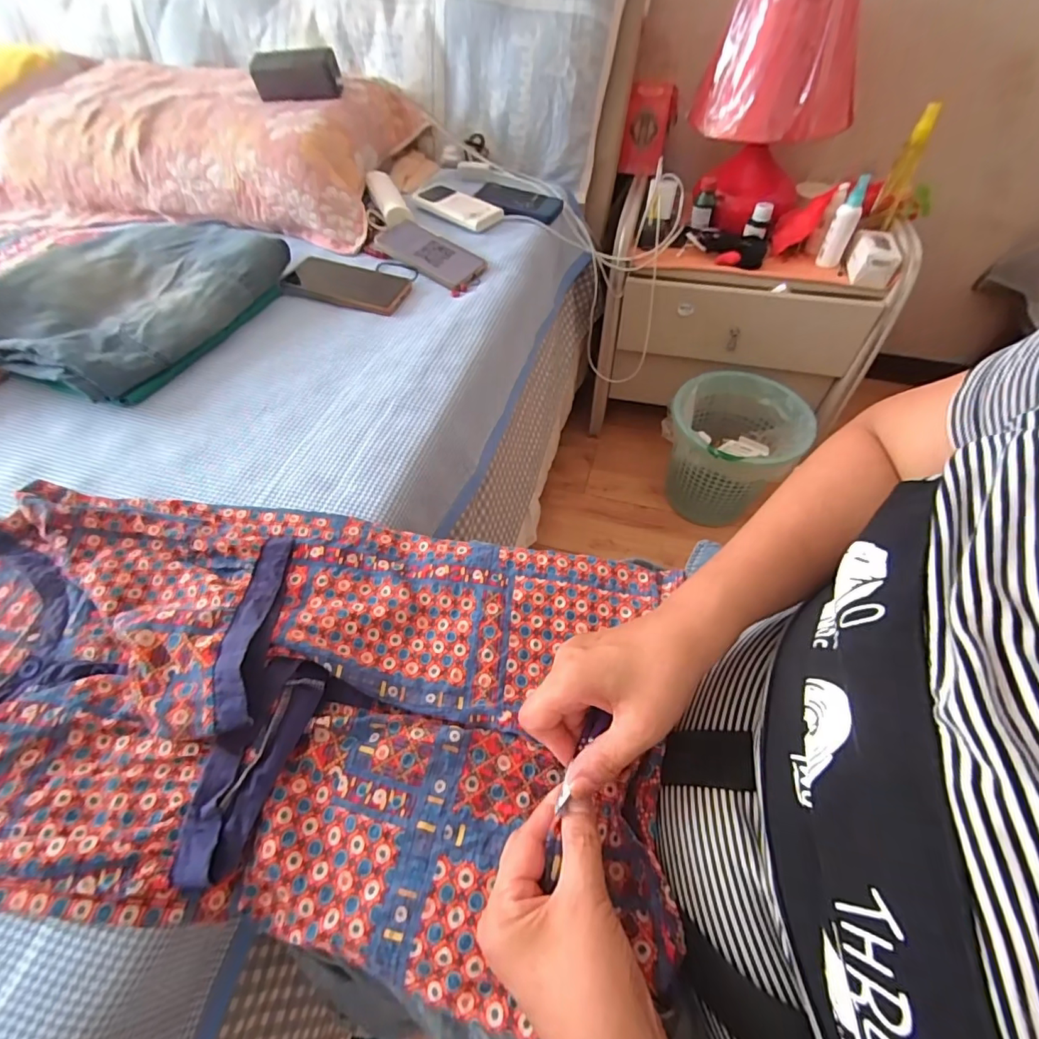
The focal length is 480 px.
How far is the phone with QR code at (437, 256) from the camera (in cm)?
72.1
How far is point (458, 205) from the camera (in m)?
0.79
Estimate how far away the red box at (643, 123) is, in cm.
101.1
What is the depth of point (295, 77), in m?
0.75
